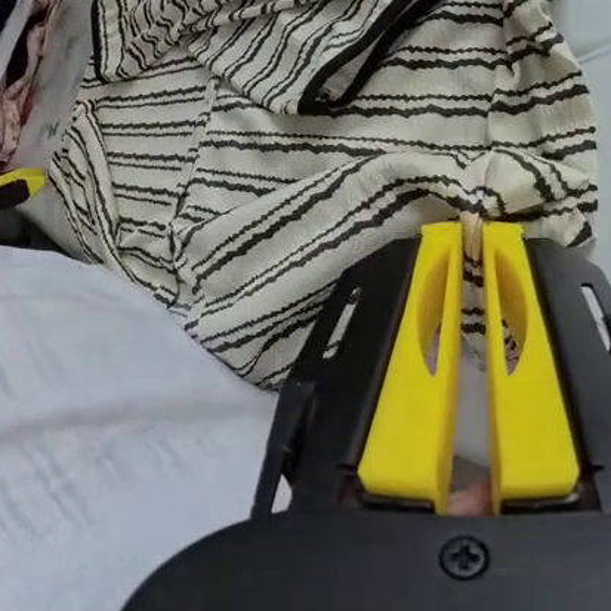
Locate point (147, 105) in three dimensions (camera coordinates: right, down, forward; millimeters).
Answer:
(-166, -181, 374)

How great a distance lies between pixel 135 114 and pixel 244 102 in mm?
179

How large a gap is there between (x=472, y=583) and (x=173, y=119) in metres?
0.384

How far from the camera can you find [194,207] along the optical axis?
1.008 ft

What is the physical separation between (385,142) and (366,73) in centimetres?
4.5

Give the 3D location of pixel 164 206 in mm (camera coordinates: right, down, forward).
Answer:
(-119, -76, 339)

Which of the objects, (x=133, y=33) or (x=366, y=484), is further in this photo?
(x=133, y=33)

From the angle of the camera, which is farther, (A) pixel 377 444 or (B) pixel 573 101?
(B) pixel 573 101

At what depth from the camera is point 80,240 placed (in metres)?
0.441

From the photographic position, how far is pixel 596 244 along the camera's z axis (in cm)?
15.4

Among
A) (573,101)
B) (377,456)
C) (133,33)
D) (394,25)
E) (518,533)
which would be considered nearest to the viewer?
(518,533)

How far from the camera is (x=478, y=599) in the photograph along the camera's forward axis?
4.2 centimetres

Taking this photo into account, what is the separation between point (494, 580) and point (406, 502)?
0.068ft

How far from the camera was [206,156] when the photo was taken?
303mm

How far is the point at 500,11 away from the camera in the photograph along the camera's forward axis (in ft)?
0.529

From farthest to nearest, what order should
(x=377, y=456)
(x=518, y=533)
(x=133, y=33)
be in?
(x=133, y=33) → (x=377, y=456) → (x=518, y=533)

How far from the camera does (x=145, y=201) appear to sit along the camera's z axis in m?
0.360

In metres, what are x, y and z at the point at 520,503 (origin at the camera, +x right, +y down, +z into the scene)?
(0.031, 0.033, 0.056)

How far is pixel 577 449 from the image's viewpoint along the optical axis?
56mm

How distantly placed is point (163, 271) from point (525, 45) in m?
0.308

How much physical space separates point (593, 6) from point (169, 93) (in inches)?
13.71

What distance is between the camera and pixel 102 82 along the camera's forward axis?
16.24 inches

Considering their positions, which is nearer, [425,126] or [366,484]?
[366,484]
